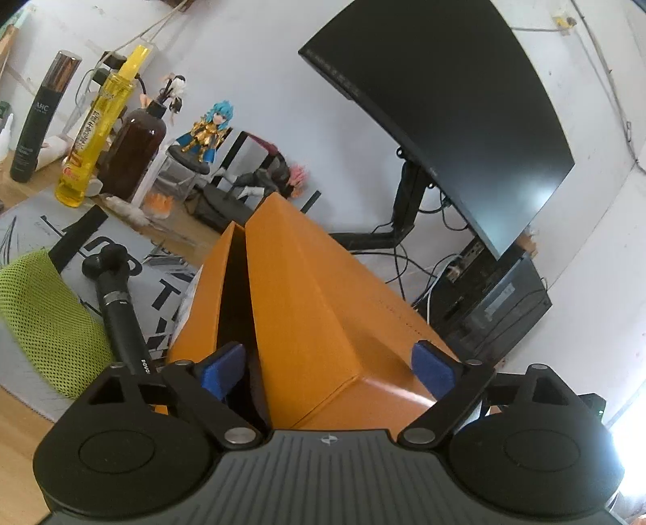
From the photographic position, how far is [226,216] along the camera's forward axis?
1.832 feet

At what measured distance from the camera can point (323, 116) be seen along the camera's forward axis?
62.4 centimetres

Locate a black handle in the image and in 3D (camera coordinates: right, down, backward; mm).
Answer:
(121,319), at (-174, 36, -205)

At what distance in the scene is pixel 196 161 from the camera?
38.8cm

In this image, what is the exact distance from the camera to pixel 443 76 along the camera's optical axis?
0.389 meters

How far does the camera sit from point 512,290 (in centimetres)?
80.7

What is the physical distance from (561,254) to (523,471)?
1.412 m

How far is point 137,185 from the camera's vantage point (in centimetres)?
36.3

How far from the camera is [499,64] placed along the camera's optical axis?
38.3 centimetres

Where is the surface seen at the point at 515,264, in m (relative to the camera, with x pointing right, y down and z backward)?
(0.515, -0.034, -0.735)

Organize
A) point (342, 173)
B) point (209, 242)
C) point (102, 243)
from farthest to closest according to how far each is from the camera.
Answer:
point (342, 173), point (209, 242), point (102, 243)

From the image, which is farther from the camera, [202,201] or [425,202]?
[425,202]

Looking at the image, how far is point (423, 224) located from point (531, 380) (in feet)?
2.606

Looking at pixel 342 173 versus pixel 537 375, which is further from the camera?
pixel 342 173

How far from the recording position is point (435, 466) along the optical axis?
0.163 ft

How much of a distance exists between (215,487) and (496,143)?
0.618 meters

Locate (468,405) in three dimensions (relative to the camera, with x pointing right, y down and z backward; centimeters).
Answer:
(3.6, 3.4, -6.9)

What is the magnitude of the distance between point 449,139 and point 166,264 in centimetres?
48.1

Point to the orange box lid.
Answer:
(307, 307)
